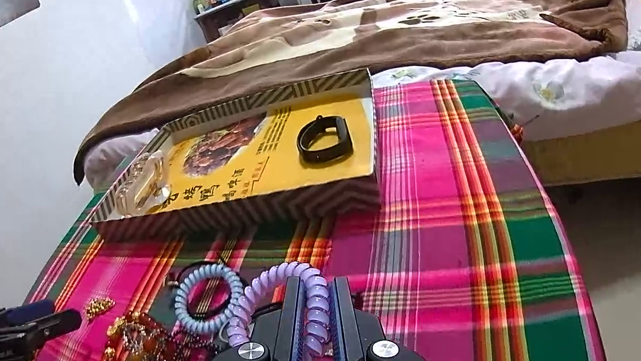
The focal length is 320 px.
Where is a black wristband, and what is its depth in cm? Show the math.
Location: (320, 124)
Endpoints: (297, 146), (348, 131)
Size in pixels = sqrt((348 - 297)**2 + (146 - 131)**2) = 53 px
Actual size ~ 5.4 cm
Depth = focal length * actual size / size in pixels = 320 * 5.4 / 53 = 32.6 cm
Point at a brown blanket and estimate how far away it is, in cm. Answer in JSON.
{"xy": [524, 13], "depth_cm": 76.4}
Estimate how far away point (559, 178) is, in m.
0.51
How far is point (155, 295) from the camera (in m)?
0.24
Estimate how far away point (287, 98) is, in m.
0.43
